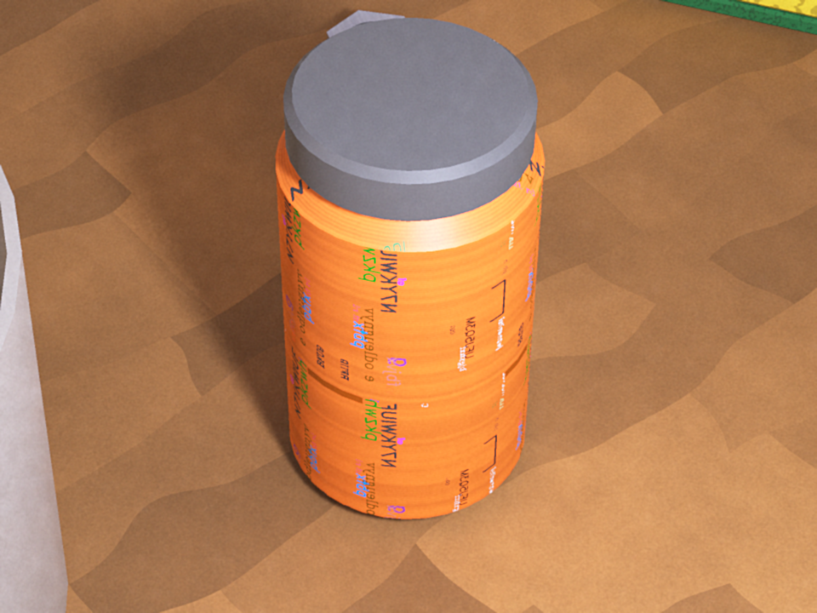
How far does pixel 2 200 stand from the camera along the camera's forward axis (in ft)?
1.467

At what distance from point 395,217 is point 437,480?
89mm

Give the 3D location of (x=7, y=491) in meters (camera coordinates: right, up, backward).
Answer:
(-0.084, -0.039, -0.436)

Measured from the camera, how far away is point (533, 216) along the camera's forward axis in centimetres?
47.5

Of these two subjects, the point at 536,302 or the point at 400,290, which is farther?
the point at 536,302

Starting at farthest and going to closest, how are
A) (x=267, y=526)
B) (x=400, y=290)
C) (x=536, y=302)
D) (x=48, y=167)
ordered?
(x=48, y=167) → (x=536, y=302) → (x=267, y=526) → (x=400, y=290)

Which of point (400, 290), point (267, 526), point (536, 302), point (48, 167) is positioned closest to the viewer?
point (400, 290)

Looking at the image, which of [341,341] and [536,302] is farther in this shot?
[536,302]

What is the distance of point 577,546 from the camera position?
527mm

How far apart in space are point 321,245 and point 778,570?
0.149 meters

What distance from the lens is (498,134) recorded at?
45.5 cm

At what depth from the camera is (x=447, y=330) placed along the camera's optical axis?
47.8cm

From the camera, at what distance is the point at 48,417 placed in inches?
21.90

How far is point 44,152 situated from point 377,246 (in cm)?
20.4

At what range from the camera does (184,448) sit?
1.801ft

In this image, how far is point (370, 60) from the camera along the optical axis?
47.3 centimetres

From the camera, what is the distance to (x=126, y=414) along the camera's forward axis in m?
0.557

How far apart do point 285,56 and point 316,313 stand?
0.197 meters

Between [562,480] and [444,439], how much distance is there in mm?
50

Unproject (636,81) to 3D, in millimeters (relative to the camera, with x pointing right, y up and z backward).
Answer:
(72, 71, -656)

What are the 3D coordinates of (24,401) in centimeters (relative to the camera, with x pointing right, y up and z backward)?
(-8.2, -2.0, -44.0)

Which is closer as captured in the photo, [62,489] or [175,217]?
[62,489]

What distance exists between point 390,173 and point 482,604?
4.92 inches
